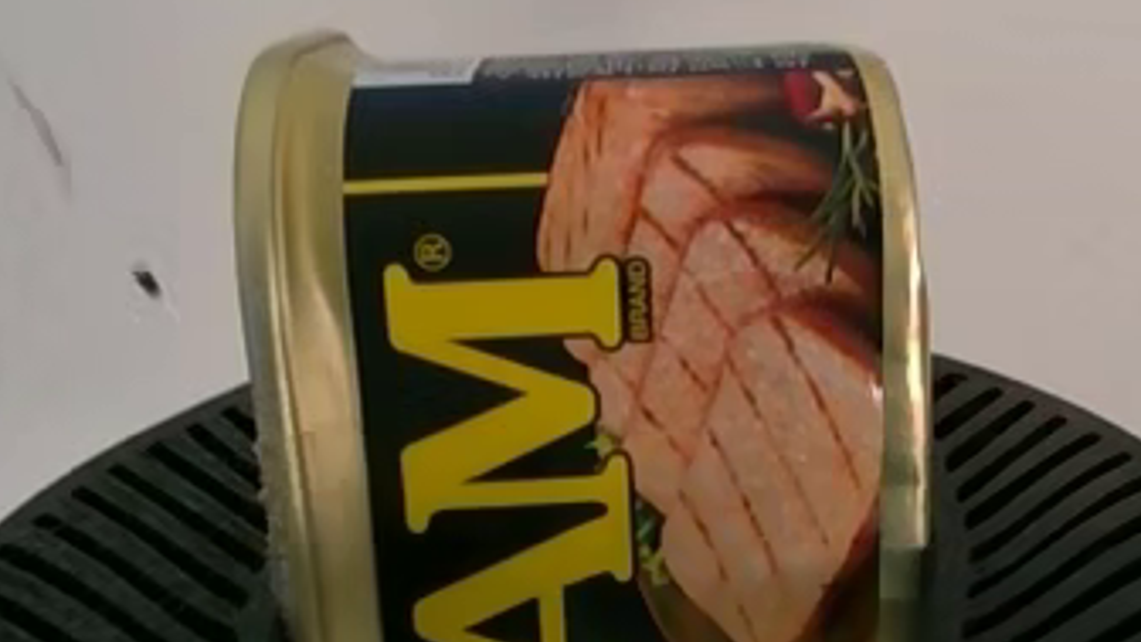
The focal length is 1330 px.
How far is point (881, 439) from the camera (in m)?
0.10
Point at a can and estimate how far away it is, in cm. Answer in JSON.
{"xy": [582, 310], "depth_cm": 9.5}
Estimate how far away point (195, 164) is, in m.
0.29
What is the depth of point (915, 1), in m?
0.28
